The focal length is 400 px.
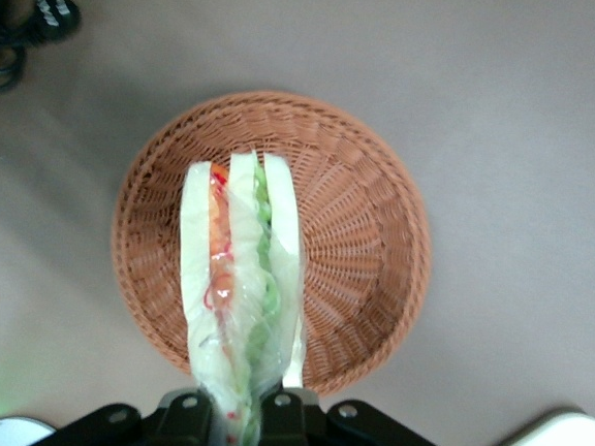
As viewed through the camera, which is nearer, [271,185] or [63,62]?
[271,185]

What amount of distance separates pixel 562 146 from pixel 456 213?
0.356 ft

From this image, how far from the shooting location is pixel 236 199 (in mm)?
178

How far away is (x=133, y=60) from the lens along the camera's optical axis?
1.274ft

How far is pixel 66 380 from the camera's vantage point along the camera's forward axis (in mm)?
483

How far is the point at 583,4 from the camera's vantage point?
13.33 inches

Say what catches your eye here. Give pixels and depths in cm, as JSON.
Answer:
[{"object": "sandwich", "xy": [240, 279], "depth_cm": 15.2}, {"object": "empty basket", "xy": [365, 258], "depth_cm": 39.4}]

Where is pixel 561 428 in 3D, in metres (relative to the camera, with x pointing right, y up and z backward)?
(0.280, -0.219, -0.419)

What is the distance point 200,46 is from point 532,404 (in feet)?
1.639

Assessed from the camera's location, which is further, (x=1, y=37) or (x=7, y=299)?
(x=7, y=299)

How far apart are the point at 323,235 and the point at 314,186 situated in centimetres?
4.9

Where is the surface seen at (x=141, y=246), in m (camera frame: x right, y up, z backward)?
(-0.152, -0.023, -0.388)

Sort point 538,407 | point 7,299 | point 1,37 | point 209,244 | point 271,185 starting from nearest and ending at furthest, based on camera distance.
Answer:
point 209,244 < point 271,185 < point 1,37 < point 538,407 < point 7,299

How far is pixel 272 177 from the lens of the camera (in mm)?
191

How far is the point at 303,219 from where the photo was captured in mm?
386

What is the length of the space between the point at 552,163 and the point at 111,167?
43.0cm

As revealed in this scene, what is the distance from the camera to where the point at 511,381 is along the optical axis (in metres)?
0.421

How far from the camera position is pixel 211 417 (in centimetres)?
11.6
